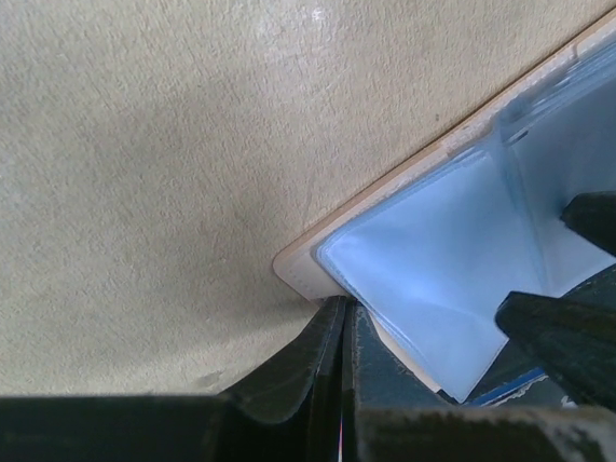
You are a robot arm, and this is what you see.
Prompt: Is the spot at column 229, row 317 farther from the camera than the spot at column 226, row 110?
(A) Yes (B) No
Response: (A)

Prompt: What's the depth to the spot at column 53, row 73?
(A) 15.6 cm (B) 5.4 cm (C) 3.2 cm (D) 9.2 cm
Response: (D)

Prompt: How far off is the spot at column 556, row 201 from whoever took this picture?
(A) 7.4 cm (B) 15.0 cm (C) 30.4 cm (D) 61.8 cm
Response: (B)

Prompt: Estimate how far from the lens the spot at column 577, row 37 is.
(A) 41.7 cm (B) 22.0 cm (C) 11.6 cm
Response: (C)

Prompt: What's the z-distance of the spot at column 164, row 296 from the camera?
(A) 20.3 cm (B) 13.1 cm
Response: (B)

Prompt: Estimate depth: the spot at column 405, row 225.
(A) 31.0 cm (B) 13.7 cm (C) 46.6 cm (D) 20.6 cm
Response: (B)

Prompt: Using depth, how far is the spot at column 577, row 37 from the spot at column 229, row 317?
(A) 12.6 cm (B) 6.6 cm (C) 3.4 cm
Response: (A)

